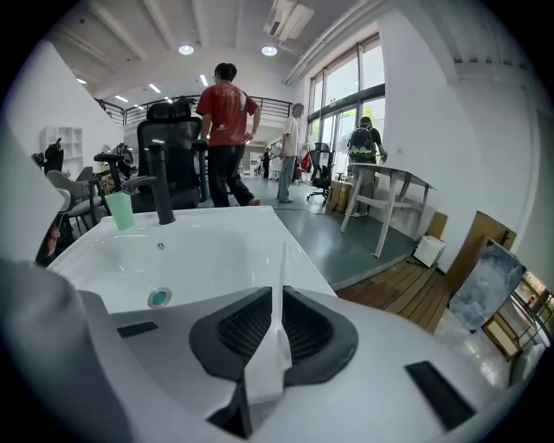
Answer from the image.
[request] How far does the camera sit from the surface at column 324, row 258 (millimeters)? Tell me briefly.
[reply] The surface at column 324, row 258 appears at a camera distance of 977 millimeters.
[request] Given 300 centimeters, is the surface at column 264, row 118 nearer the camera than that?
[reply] nope
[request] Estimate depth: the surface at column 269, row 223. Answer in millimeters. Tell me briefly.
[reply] In camera coordinates, the surface at column 269, row 223 has a depth of 323 millimeters.
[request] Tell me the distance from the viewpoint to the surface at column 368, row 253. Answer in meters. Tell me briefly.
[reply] The surface at column 368, row 253 lies at roughly 1.040 meters from the camera.
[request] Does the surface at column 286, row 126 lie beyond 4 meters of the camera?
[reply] nope
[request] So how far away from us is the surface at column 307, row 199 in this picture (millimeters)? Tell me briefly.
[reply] The surface at column 307, row 199 sits 2630 millimeters from the camera.
